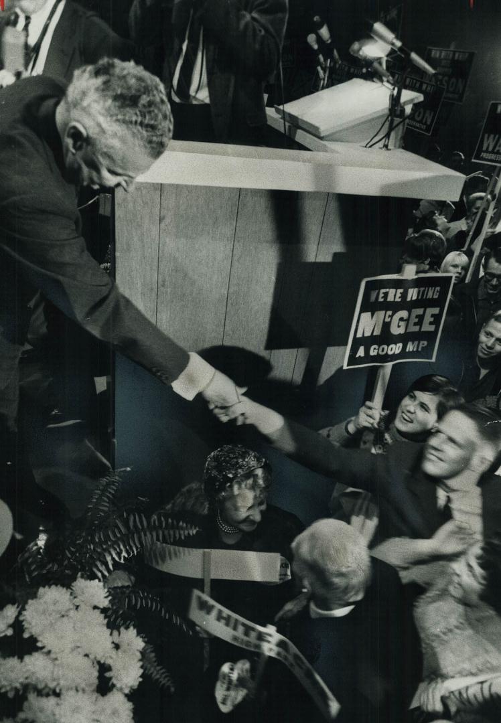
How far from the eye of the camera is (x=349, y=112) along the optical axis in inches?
82.4

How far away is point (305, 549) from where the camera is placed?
2408 mm

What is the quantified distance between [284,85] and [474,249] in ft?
3.12

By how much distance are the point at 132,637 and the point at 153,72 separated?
6.31ft

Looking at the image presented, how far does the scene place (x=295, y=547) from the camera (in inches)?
94.5

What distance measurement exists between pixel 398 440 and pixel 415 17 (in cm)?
150

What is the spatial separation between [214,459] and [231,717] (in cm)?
104

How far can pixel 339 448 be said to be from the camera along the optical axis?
2391mm

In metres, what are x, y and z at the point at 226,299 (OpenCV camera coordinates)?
(-0.09, -0.22, 2.15)

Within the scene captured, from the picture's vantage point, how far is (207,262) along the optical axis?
6.86ft

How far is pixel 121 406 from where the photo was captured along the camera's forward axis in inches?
86.4

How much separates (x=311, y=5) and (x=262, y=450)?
1524mm

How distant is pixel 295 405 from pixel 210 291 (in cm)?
54

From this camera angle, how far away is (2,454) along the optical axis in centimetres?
217

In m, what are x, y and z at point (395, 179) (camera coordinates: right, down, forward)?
(0.50, -0.63, 2.13)

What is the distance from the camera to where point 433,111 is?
2164 mm

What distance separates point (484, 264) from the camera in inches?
93.9

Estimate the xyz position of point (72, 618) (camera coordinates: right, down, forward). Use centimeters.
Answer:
(-63, 91, 218)
